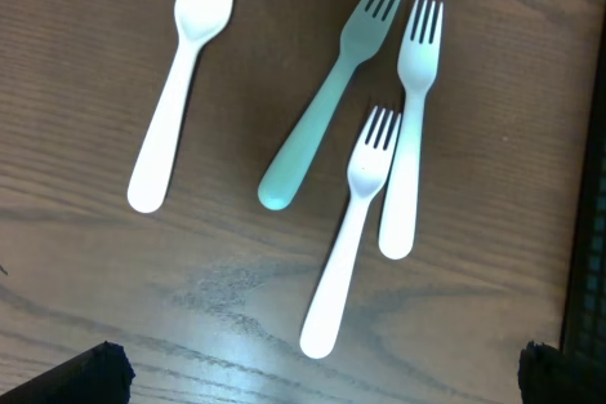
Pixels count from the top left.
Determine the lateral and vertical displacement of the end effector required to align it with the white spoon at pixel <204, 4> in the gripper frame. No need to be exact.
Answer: 71mm left, then 78mm up.
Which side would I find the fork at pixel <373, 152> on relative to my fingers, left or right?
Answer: Right.
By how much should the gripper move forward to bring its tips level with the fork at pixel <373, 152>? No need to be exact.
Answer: 185mm.
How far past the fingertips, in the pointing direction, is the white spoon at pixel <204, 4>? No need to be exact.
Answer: 215mm.
